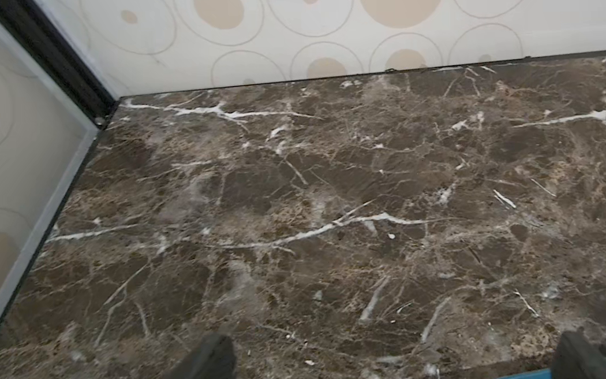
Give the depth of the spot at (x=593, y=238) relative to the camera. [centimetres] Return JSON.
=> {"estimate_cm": 31.7}
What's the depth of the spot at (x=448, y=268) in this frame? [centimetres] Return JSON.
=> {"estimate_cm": 34.3}
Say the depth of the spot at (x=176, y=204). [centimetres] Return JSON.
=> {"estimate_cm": 46.4}
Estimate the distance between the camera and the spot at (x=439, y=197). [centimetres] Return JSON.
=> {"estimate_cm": 38.1}
